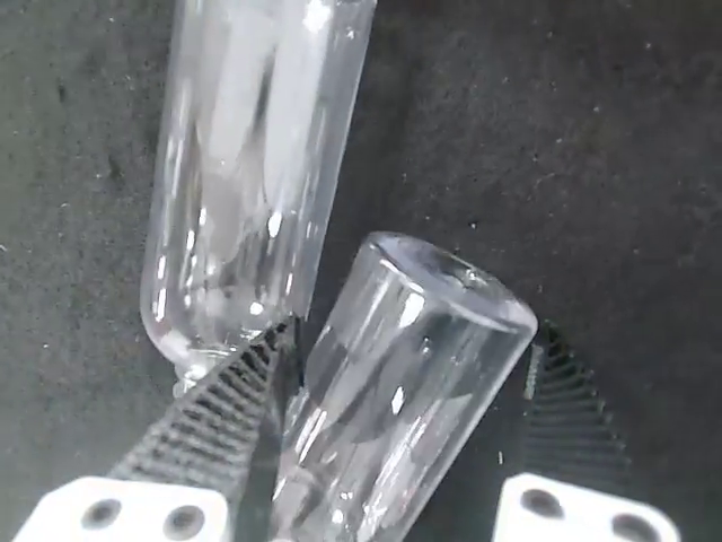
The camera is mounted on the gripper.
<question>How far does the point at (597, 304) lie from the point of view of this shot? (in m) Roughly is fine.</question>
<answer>It's about 0.13 m away.</answer>
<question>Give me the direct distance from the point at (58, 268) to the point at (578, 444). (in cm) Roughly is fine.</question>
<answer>The distance is about 17 cm.</answer>
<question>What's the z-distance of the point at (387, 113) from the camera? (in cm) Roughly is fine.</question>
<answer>13 cm from the camera.</answer>
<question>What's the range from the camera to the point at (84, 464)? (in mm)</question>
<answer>189 mm from the camera.</answer>
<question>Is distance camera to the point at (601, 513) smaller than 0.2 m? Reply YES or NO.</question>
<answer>YES.</answer>
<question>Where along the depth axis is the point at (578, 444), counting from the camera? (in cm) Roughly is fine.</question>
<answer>Maybe 9 cm.</answer>
